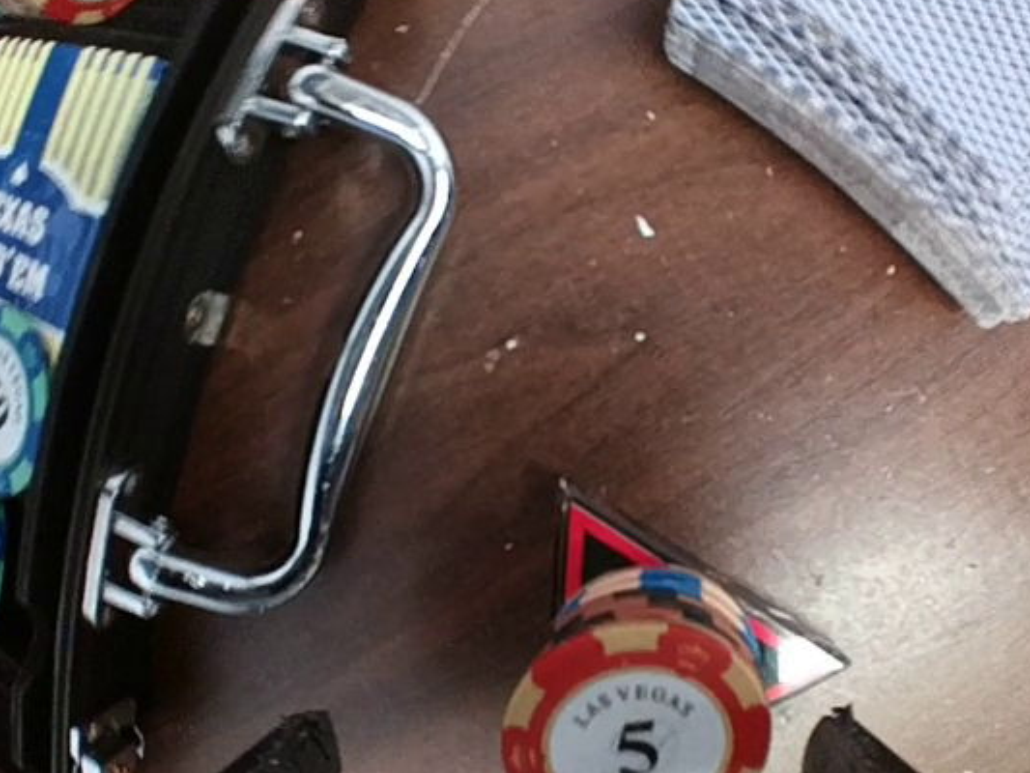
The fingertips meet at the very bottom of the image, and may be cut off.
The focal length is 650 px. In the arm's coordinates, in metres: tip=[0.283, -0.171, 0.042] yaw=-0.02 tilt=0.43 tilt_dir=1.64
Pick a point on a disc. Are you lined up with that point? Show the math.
Disc: at (634, 721)
Spot straight below the gripper: (571, 754)
Gap right in the image: about 0.010 m
Gap up in the image: about 0.010 m
Image right, in the arm's axes = (cos(yaw), sin(yaw)) = (cos(-0.02), sin(-0.02)) = (1.000, -0.020)
Image up, in the arm's axes = (-sin(yaw), cos(yaw)) = (0.020, 1.000)
Move = gap right * image right + gap up * image up = 0.010 * (1.000, -0.020) + 0.010 * (0.020, 1.000) = (0.010, 0.010) m
New position = tip + move = (0.283, -0.171) + (0.010, 0.010) = (0.293, -0.161) m
Distance to move = sqrt(0.010^2 + 0.010^2) = 0.014 m
Lined up (within 0.02 m)? 0.014 < 0.02, so yes
